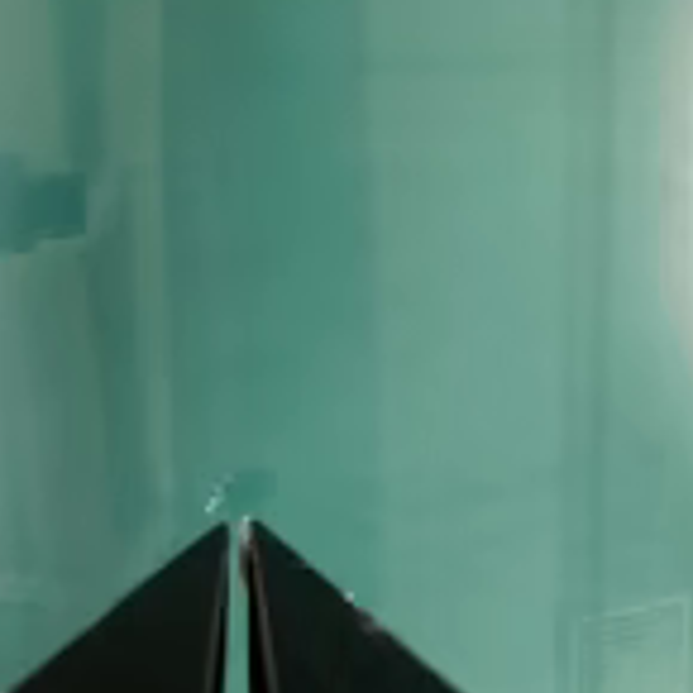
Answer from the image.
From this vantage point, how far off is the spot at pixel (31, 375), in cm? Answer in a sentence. The spot at pixel (31, 375) has a depth from the camera of 40.5 centimetres.
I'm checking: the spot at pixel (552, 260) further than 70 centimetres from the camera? No
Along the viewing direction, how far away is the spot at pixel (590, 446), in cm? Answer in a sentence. The distance between the camera and the spot at pixel (590, 446) comes out to 48.2 centimetres.
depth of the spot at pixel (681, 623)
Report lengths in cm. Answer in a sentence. The spot at pixel (681, 623) has a depth from the camera of 50.7 centimetres.
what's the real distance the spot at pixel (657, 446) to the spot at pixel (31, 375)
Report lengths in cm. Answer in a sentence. distance from the spot at pixel (657, 446) to the spot at pixel (31, 375) is roughly 25.5 centimetres
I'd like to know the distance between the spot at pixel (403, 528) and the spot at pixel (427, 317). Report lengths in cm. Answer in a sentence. Going straight from the spot at pixel (403, 528) to the spot at pixel (427, 317) covers 8.7 centimetres.
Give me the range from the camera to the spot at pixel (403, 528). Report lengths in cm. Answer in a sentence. In camera coordinates, the spot at pixel (403, 528) has a depth of 46.6 centimetres.
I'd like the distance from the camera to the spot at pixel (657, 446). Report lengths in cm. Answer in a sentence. The camera sees the spot at pixel (657, 446) at a depth of 48.4 centimetres.
